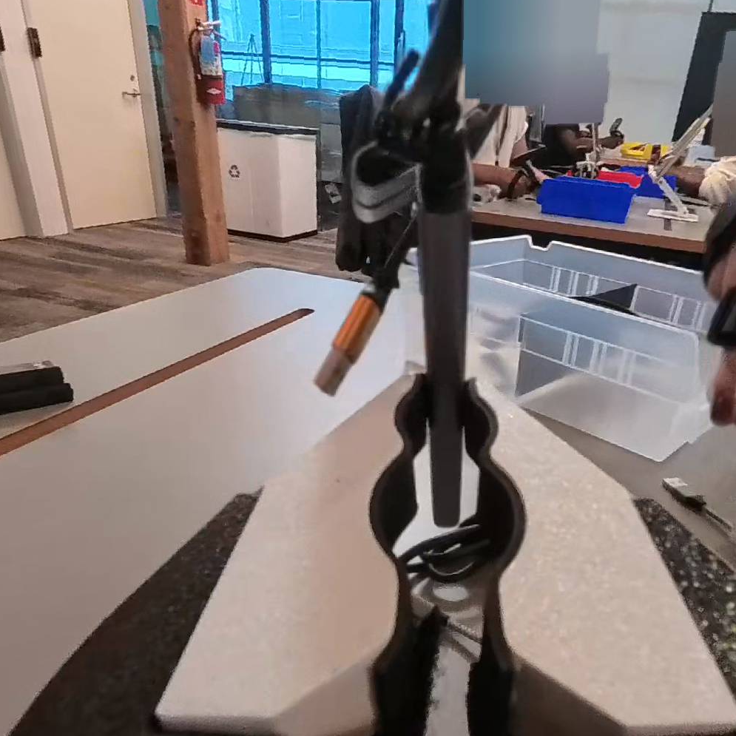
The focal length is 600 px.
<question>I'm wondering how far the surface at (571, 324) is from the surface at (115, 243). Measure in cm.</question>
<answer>~441.7 cm</answer>
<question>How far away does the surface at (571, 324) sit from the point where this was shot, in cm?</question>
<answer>~43.0 cm</answer>
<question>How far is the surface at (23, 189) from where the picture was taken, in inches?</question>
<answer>~170.9 in</answer>
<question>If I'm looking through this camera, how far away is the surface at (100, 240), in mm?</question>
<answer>~4454 mm</answer>
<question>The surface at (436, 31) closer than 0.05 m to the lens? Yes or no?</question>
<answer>no</answer>
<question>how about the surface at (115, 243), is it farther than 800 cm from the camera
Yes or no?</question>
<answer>no</answer>
